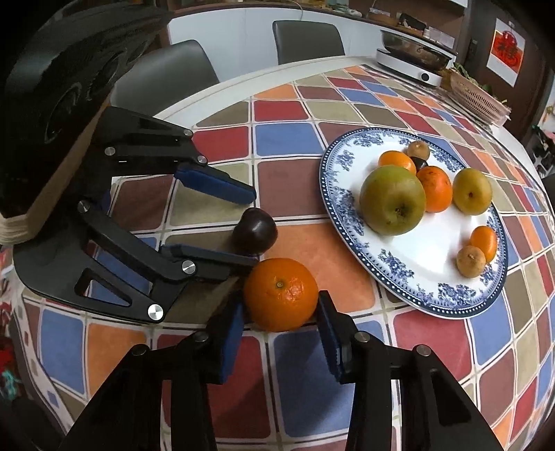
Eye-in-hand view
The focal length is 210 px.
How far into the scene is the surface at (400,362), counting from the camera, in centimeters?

The surface at (400,362) sits 6.3 cm from the camera.

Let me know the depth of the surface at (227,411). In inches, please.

In this image, the depth of the surface at (227,411) is roughly 3.6 in.

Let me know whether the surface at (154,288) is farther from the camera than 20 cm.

No

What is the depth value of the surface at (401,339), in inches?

Looking through the camera, the surface at (401,339) is about 4.4 in away.

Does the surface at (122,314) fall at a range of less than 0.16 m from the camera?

Yes

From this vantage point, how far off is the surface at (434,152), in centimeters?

The surface at (434,152) sits 19.8 cm from the camera.

